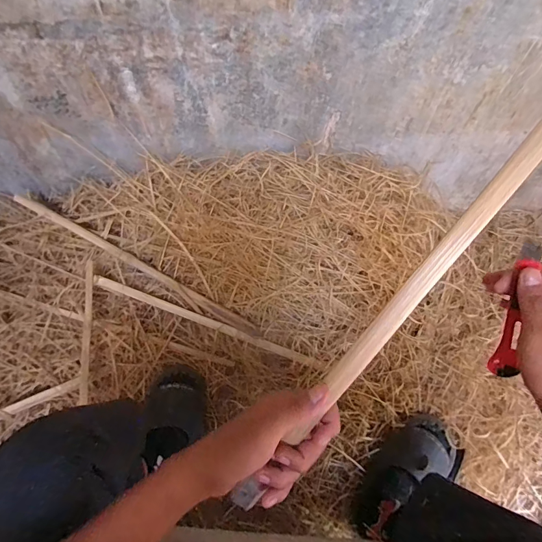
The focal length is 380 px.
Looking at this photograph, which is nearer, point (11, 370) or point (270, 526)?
point (270, 526)

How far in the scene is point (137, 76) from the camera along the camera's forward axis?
0.724 metres

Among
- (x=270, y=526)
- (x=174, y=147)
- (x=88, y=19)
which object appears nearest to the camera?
(x=88, y=19)

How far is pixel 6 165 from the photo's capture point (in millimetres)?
929

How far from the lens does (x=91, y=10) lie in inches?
24.11

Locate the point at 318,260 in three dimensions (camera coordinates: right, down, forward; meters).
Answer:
(0.114, -0.026, 0.903)

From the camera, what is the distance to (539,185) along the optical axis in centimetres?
101.8

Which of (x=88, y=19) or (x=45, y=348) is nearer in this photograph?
(x=88, y=19)

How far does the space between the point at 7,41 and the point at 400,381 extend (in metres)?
0.985

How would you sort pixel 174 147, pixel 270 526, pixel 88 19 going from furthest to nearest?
pixel 174 147
pixel 270 526
pixel 88 19

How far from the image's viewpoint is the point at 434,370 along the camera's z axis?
85.0 centimetres

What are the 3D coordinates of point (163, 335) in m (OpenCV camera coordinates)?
(-0.249, 0.149, 0.888)

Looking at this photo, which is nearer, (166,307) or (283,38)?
(283,38)

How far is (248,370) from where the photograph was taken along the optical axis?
86.3 cm

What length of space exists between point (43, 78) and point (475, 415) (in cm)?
111.3

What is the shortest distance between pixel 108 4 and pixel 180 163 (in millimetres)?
349

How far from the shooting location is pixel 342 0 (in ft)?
1.995

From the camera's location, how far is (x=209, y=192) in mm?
912

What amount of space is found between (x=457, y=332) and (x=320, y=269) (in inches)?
14.31

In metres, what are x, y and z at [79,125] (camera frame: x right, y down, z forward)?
(-0.409, -0.312, 0.822)

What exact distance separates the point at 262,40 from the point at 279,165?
27.1cm

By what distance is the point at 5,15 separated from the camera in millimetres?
615

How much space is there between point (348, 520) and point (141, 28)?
3.301ft
